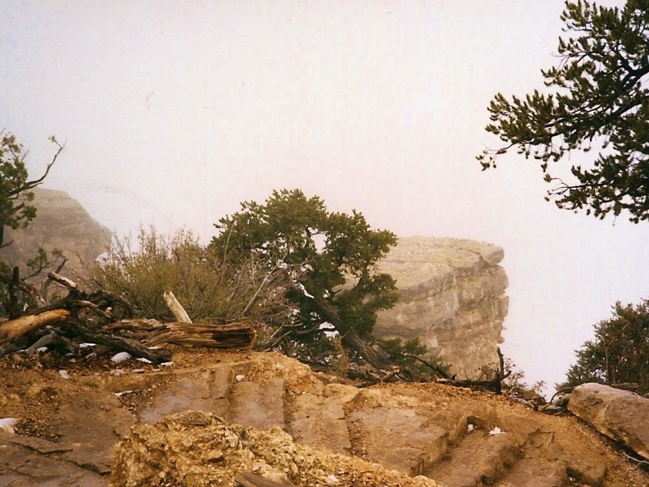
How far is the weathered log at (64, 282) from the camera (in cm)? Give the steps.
Endpoints: (48, 272), (79, 290)
Actual size ≈ 31.6 cm
Size in pixels = sqrt((79 - 48)^2 + (290 - 272)^2) = 36 px
Focal length ≈ 550 px
Depth = focal length * actual size / size in pixels = 550 * 31.6 / 36 = 482.8 cm
